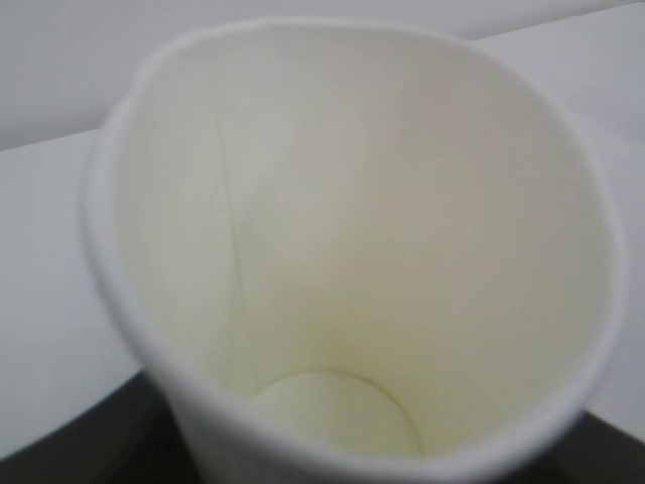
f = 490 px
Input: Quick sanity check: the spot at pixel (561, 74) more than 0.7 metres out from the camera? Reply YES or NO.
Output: NO
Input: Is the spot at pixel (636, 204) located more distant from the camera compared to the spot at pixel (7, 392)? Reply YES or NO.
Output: YES
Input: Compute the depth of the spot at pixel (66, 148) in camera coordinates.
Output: 0.315 metres
